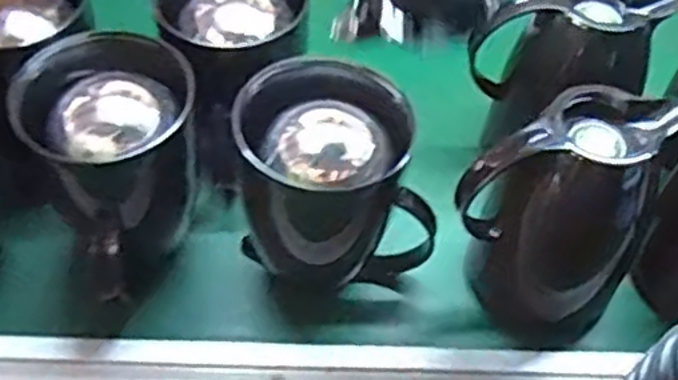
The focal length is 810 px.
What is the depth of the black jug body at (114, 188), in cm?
64.8
